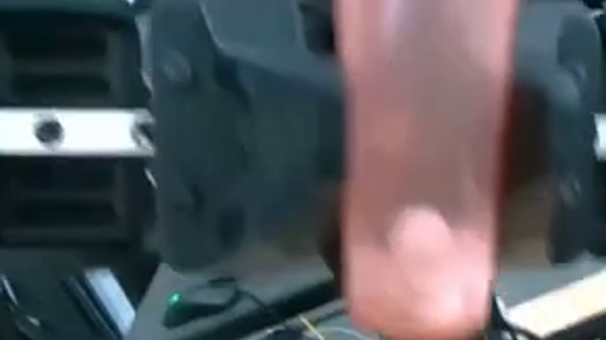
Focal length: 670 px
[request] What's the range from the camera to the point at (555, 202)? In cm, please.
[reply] 10
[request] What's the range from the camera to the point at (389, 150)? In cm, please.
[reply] 10
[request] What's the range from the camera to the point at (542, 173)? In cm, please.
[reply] 10
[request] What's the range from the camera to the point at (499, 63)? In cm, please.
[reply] 9
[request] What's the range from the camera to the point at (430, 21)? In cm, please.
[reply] 9
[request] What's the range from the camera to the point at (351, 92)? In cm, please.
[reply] 10
